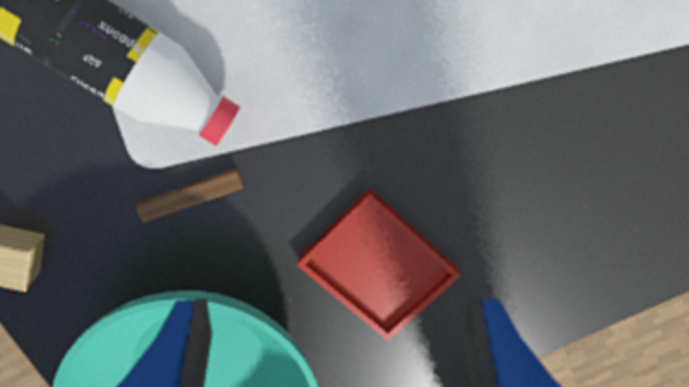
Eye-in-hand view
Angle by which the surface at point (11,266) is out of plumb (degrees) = 90
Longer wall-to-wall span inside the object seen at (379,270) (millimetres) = 82
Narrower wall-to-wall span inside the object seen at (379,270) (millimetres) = 65
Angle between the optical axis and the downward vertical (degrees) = 21
